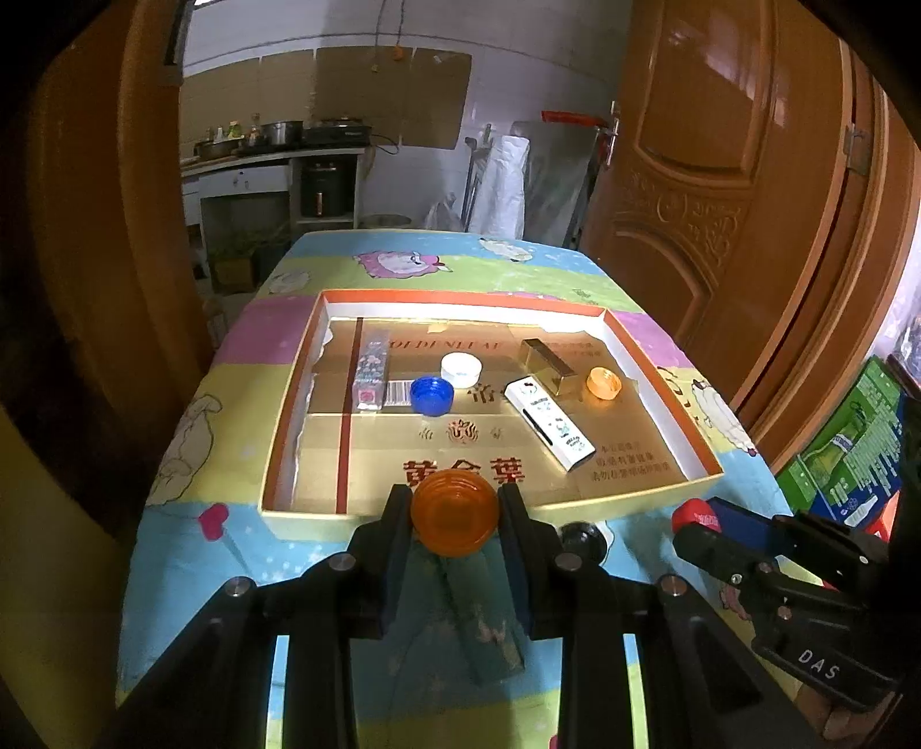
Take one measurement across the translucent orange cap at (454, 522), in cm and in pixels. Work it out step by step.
Real size: about 3.1 cm
Edge pixels: (454, 469), (454, 557)
Size in pixels = 557 - 469 = 88 px
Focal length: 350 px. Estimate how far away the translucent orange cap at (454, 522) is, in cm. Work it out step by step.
Depth = focal length * real size / size in pixels = 350 * 3.1 / 88 = 12.3 cm
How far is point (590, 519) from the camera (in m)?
0.195
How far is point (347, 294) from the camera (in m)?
0.308
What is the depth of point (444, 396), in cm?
23.8
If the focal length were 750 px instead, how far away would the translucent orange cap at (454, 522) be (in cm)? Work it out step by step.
Depth = focal length * real size / size in pixels = 750 * 3.1 / 88 = 26.4 cm
